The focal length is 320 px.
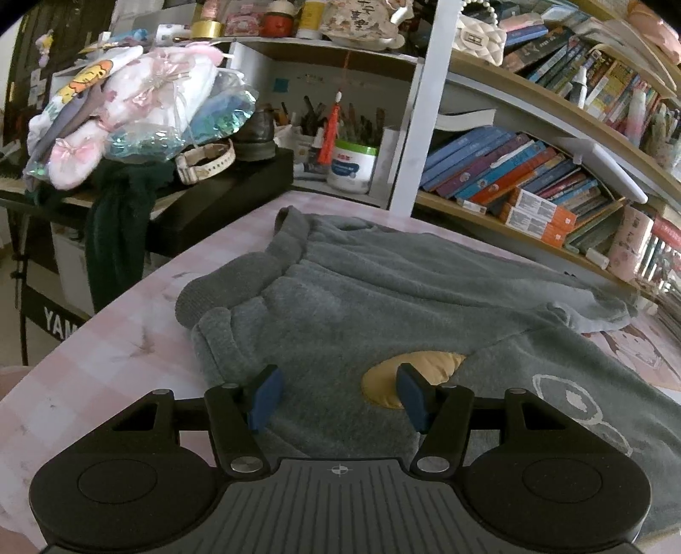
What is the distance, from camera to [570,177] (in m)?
0.518

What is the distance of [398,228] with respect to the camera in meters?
0.477

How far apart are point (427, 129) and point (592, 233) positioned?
1.512 ft

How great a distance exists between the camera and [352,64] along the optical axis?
603mm

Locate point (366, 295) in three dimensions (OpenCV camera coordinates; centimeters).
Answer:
(1.9, 0.0, 23.4)

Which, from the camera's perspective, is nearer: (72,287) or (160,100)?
(160,100)

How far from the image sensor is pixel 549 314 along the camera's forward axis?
9.47 inches

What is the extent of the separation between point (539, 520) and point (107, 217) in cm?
40.4

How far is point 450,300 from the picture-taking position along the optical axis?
10.26 inches

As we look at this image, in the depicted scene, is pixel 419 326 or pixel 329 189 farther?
pixel 329 189

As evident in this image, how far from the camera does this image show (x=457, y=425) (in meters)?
0.075

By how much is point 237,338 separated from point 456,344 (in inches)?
5.73

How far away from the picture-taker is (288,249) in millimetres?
251

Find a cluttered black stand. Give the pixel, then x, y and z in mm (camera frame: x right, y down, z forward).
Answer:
[221,192], at (-151, -129, 369)

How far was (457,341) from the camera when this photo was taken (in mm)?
214

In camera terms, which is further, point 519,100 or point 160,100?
point 519,100

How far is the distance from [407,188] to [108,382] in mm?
517

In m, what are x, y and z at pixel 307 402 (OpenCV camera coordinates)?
(-0.017, 0.052, 0.148)
